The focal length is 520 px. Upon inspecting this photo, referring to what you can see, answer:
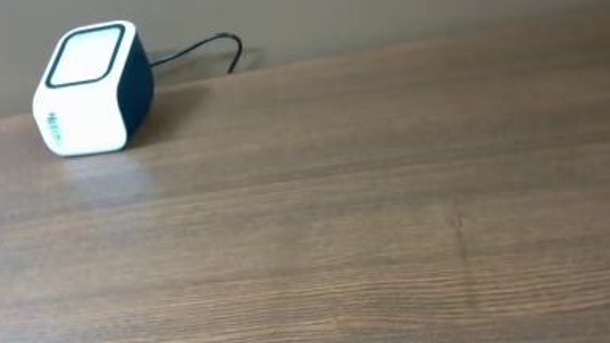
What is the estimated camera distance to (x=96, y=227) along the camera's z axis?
1.307 feet

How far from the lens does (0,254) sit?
0.394m

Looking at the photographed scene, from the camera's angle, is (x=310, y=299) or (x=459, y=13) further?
(x=459, y=13)

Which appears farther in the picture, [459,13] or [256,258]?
[459,13]

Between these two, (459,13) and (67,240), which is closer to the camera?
(67,240)

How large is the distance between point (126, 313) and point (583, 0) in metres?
0.548

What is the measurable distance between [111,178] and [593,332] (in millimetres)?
381

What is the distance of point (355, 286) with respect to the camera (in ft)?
0.969

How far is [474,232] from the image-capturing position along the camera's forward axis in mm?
312

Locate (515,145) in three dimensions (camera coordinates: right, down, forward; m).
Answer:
(0.155, -0.019, 0.378)

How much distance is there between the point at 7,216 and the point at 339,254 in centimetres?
30.2

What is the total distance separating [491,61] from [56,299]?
0.422 meters

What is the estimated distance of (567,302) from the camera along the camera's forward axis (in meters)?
0.258

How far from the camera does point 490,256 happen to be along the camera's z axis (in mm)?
294

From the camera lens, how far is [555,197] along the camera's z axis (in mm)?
323

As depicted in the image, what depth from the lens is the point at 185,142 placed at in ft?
1.586

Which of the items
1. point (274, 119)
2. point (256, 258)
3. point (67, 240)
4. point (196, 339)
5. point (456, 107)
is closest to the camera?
point (196, 339)

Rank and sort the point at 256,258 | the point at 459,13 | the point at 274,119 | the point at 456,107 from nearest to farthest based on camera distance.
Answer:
1. the point at 256,258
2. the point at 456,107
3. the point at 274,119
4. the point at 459,13

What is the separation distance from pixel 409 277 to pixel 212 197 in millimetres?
174

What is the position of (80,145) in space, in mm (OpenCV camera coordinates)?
(-215, -25, 494)

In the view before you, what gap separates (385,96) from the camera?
1.572 feet

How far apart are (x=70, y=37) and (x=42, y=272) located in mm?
273

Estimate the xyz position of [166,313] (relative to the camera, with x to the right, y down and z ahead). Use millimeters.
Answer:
(-84, 86, 307)
